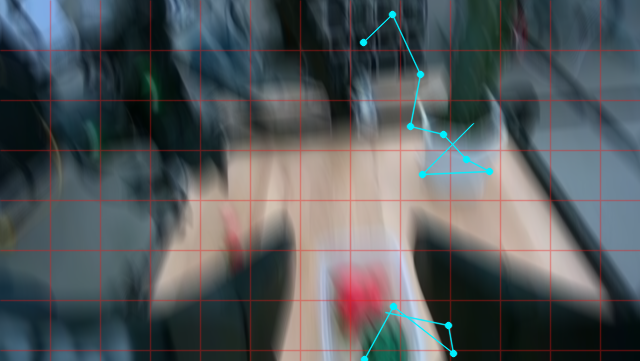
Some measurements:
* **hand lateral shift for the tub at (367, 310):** 5cm right
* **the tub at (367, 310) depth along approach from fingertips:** 28cm
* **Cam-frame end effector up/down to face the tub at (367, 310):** down
